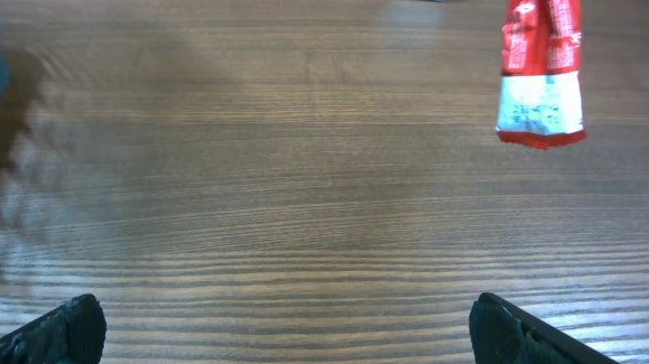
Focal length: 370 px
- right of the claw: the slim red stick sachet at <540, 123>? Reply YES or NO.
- YES
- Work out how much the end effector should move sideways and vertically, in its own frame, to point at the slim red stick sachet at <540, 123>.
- 4.1 inches right, 1.2 inches up
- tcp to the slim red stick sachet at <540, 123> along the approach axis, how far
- About 2.9 inches
